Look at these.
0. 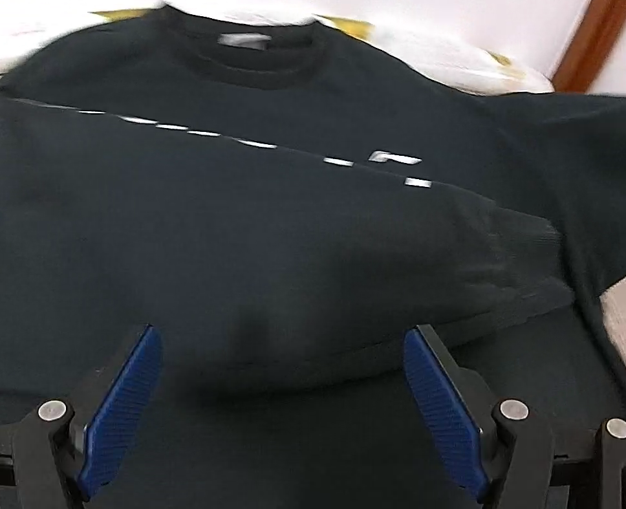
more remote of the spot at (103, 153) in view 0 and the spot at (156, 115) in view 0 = the spot at (156, 115) in view 0
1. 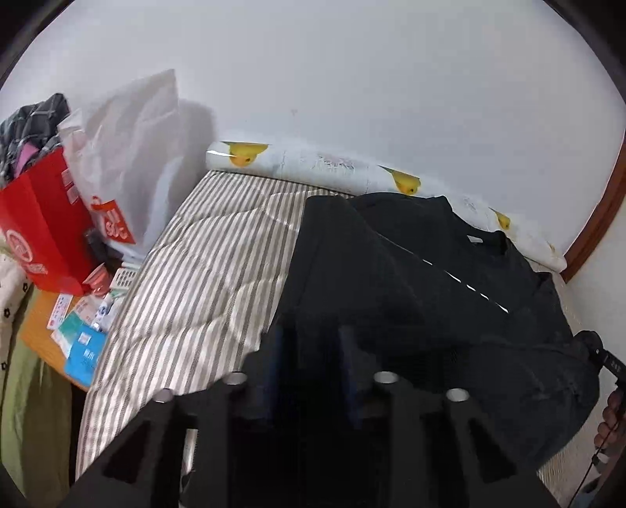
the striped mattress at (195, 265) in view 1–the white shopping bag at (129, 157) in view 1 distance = 7.9 inches
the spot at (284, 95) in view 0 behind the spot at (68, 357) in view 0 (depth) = 6.1 inches
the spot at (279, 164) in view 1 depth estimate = 12.2 inches
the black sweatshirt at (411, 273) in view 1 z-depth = 8.9 inches
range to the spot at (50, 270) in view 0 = 6.9 inches
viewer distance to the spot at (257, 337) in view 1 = 7.0 inches
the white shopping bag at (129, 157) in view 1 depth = 9.0 inches
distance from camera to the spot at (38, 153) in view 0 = 8.1 inches
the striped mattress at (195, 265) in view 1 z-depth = 8.3 inches
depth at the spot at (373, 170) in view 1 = 12.9 inches
